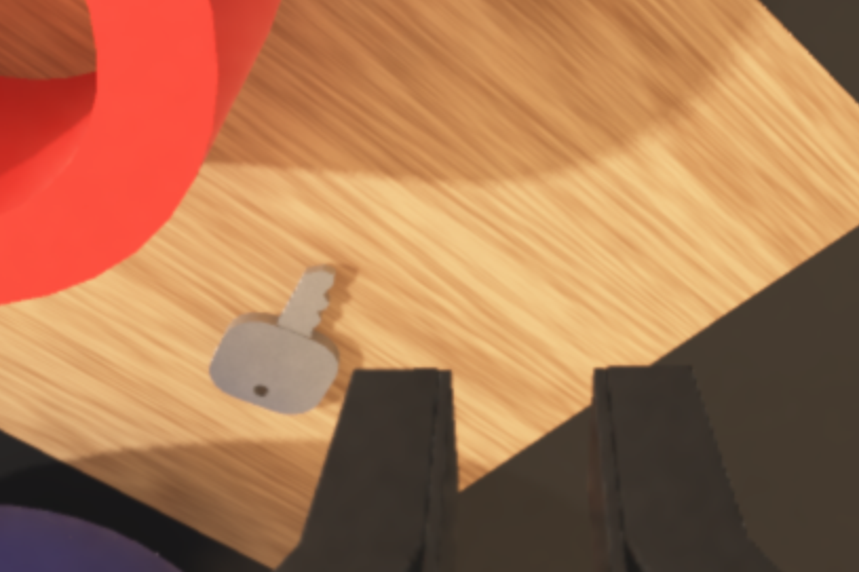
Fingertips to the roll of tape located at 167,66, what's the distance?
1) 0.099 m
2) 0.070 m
2
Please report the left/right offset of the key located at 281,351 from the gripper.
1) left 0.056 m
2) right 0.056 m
1
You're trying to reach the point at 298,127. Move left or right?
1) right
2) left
2
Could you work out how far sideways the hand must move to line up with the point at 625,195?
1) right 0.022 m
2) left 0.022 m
1
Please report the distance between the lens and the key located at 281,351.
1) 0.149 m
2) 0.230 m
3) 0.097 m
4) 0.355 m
2
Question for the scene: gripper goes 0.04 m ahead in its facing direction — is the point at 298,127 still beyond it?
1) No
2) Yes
2
